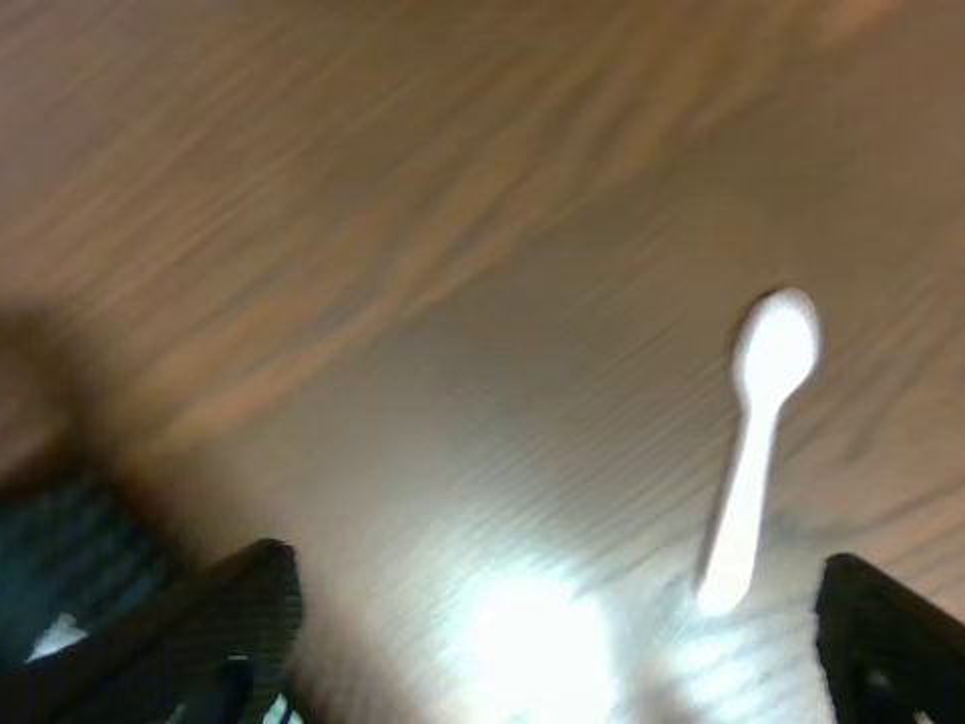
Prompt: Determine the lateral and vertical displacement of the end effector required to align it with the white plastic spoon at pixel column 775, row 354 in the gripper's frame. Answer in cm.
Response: In the end effector's frame, pointing the fingers straight at the white plastic spoon at pixel column 775, row 354 calls for a shift of 10.5 centimetres to the right and 5.6 centimetres down.

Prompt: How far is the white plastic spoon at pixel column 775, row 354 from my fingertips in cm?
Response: About 24.4 centimetres from the white plastic spoon at pixel column 775, row 354.

